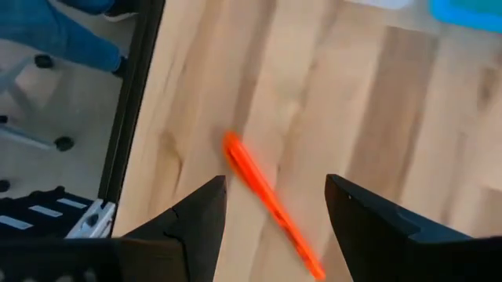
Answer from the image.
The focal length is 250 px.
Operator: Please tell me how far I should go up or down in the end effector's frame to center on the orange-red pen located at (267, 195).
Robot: down by 56 millimetres
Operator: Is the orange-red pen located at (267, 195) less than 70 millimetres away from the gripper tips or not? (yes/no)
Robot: no
